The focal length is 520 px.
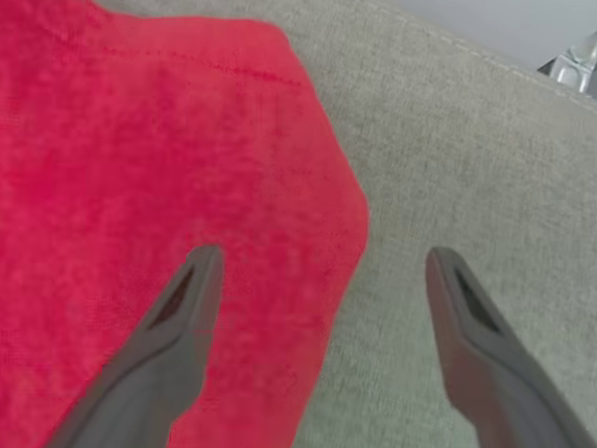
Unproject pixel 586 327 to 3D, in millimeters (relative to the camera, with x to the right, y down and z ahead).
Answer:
(110, 40, 199)

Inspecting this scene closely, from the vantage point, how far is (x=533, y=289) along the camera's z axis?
197mm

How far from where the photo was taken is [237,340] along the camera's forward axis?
17.2cm

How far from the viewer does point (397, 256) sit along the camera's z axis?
7.42 inches

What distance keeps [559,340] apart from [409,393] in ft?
0.209

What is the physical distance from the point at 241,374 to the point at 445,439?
7.3 centimetres

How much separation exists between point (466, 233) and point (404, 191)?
28 mm

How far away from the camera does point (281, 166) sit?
174mm

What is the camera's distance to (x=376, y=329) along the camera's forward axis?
0.597 ft

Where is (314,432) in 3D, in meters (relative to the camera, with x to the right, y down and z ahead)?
(0.005, 0.067, 0.174)

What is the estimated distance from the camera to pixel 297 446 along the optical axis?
173 millimetres

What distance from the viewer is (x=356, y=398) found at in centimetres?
17.7

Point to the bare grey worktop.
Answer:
[592,212]

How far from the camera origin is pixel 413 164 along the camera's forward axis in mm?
197
